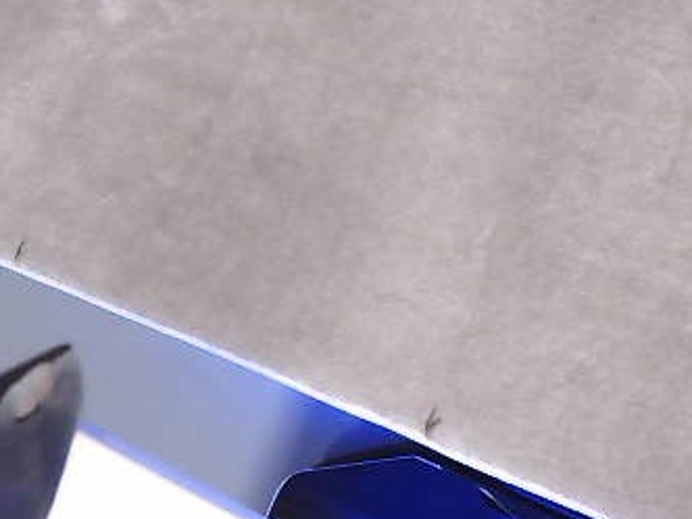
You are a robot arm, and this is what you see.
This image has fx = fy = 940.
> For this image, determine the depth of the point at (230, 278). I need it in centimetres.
39.2 cm or so.
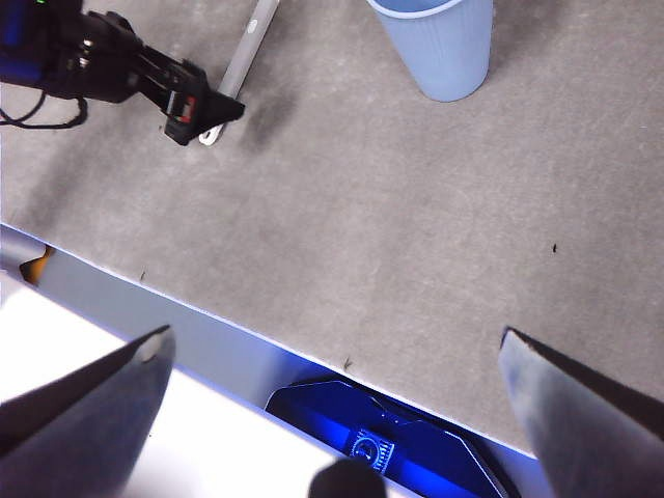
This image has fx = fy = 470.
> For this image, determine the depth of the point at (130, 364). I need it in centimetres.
10.4 cm or so.
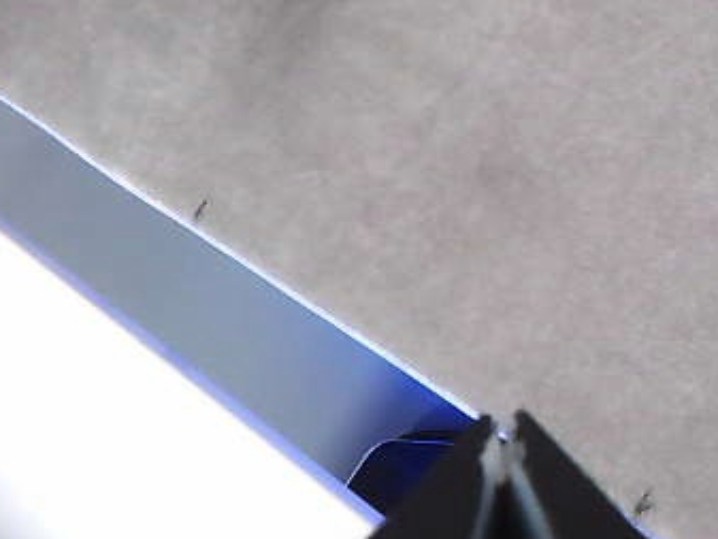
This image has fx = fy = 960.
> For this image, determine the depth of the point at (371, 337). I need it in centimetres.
36.3 cm or so.
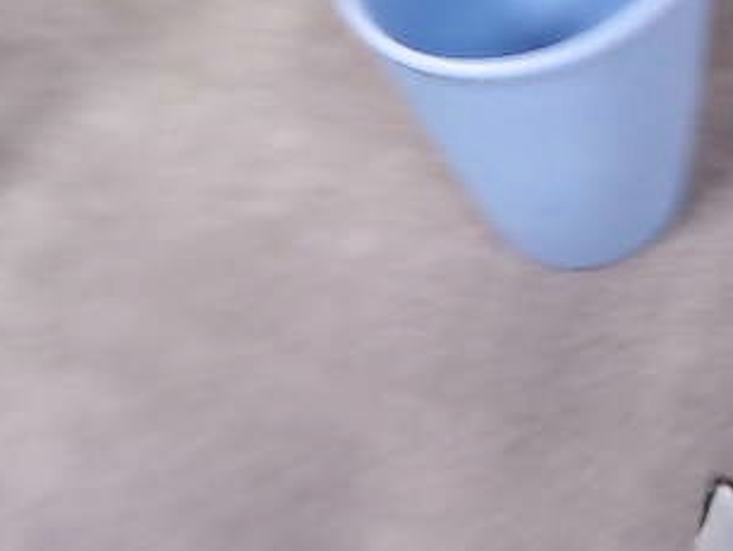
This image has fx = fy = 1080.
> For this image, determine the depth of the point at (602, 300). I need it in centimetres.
30.1 cm or so.
